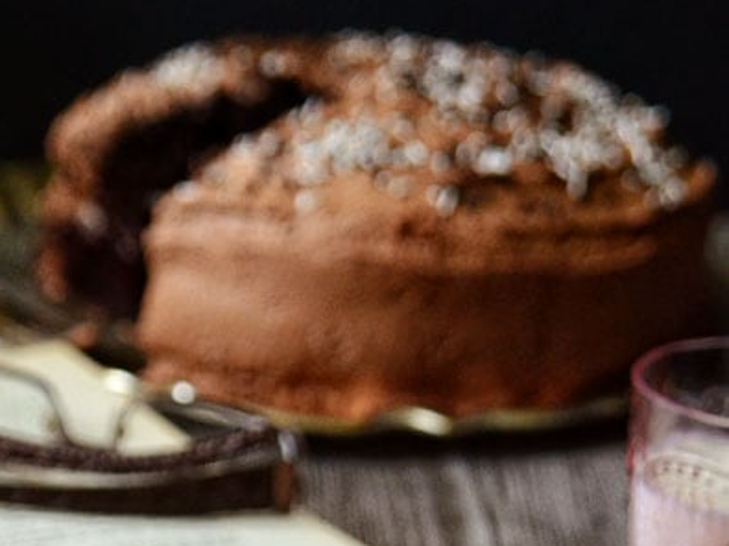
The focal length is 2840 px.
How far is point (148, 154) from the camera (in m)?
1.085
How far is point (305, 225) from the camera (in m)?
0.938
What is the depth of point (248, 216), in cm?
95.2
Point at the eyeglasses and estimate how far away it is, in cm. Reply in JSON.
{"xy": [54, 462], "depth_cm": 83.2}
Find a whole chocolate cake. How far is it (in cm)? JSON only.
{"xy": [377, 222], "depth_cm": 93.2}
